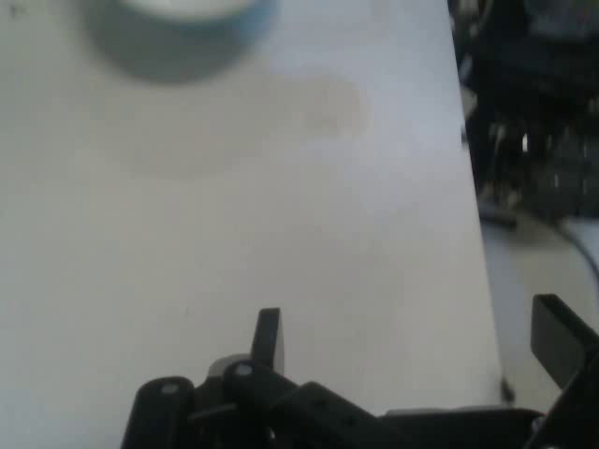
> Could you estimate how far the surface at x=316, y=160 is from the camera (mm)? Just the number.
413
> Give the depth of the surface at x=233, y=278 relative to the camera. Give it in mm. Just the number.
401
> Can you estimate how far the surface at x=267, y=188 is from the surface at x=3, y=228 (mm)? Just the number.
184
